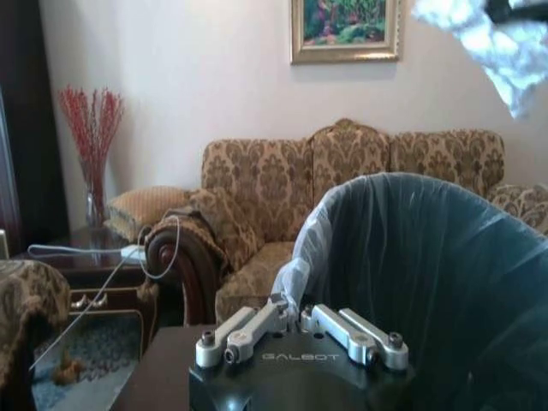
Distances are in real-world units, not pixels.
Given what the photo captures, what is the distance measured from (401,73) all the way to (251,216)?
139.6cm

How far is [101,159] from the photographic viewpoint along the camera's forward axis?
79.03 inches

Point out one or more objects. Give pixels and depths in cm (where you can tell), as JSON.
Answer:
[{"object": "bin", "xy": [427, 258], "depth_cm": 26.9}, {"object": "wad", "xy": [501, 47]}]

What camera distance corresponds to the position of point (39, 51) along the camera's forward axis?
6.547ft

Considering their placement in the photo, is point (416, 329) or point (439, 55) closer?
point (416, 329)

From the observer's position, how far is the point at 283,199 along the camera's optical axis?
1.854 meters

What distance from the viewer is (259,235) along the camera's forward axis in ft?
5.965

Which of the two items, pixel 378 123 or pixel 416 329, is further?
pixel 378 123

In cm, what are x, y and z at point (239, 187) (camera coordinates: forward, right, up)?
(184.6, -25.2, 10.4)

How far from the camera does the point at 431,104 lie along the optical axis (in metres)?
2.119

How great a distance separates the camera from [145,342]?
4.825ft

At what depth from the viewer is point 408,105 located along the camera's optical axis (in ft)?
6.961

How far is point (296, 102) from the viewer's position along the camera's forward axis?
2117mm

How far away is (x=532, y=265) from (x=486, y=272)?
0.031 m

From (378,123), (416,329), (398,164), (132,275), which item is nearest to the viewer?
(416,329)

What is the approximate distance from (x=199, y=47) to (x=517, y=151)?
252.1 centimetres

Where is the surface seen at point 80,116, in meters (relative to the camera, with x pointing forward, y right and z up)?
(1.912, -1.365, 0.477)

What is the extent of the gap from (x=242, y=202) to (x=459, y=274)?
5.367 ft
